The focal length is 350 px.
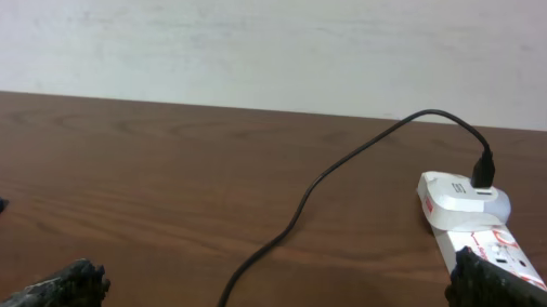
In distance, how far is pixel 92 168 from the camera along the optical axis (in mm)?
460

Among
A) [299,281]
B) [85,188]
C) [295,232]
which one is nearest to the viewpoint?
[299,281]

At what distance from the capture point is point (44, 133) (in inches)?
21.71

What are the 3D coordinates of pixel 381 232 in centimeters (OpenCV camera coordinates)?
(10.9, 8.0, 35.2)

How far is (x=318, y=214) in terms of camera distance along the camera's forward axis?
0.378 metres

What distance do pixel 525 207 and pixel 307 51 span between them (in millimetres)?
372

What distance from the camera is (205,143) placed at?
0.521 meters

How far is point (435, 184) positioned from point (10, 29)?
743 mm

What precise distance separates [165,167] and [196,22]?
0.262m

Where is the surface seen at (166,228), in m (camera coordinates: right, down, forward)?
(-0.111, 0.078, 0.359)

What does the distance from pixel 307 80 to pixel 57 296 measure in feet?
1.841

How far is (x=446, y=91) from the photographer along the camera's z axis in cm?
58.2

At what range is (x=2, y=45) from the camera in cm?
64.8

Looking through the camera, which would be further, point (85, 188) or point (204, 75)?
point (204, 75)

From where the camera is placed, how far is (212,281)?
0.300m

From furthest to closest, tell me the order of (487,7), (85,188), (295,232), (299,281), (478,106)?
(478,106)
(487,7)
(85,188)
(295,232)
(299,281)

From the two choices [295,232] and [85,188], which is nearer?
[295,232]

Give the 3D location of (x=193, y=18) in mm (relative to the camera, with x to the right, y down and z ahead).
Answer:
(-132, -221, 579)

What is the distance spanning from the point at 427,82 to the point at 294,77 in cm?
21.8

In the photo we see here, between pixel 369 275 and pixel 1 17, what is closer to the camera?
pixel 369 275

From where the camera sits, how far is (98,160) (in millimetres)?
477

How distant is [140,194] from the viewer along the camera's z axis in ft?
1.343

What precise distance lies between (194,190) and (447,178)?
0.898ft
